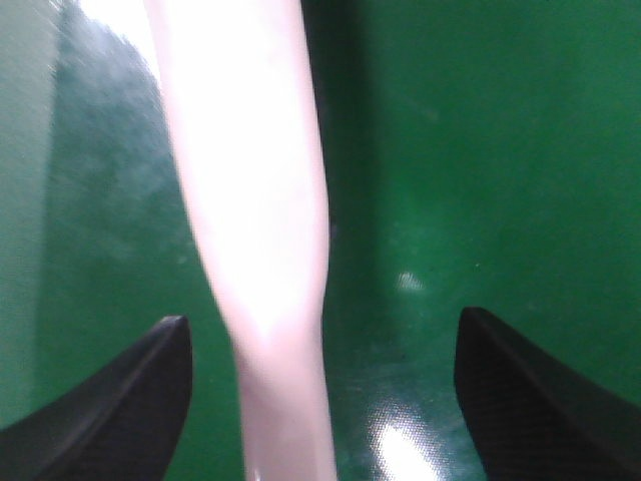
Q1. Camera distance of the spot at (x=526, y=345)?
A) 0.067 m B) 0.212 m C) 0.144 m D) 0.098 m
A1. D) 0.098 m

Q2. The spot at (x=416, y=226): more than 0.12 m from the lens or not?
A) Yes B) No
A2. A) Yes

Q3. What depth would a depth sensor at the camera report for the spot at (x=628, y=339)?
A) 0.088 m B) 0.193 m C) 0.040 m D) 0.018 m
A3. B) 0.193 m

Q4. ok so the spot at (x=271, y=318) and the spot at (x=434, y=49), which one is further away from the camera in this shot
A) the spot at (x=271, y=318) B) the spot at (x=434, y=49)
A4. B) the spot at (x=434, y=49)

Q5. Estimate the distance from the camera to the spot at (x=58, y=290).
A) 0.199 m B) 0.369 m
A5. A) 0.199 m

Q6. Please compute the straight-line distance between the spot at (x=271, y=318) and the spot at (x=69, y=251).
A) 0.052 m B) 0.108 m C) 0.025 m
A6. B) 0.108 m

